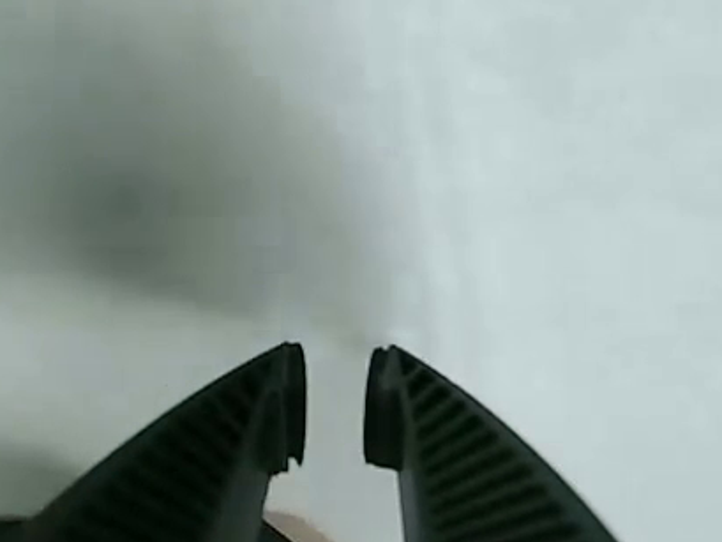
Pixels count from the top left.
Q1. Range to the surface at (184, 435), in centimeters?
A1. 10.5 centimeters

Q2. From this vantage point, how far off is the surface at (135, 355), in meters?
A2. 0.139 meters

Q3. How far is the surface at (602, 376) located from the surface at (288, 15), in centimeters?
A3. 7.6 centimeters

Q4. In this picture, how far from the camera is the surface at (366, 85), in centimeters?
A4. 10.8 centimeters

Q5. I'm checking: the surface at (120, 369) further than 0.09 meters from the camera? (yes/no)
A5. Yes

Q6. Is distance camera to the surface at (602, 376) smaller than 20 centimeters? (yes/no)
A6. Yes

